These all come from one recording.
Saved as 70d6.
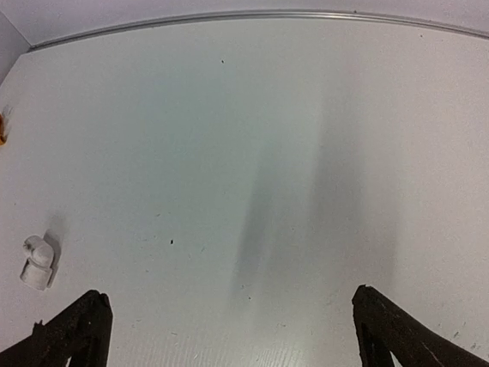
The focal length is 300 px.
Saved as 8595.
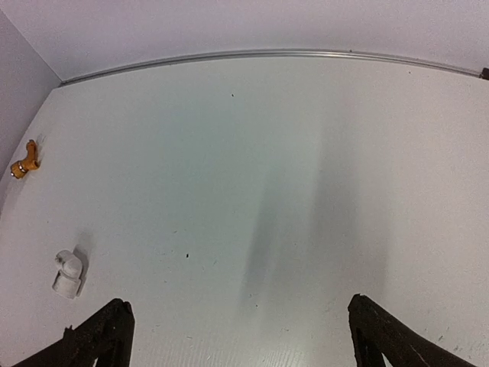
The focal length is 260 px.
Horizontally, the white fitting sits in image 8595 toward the left.
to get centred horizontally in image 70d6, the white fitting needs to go right.
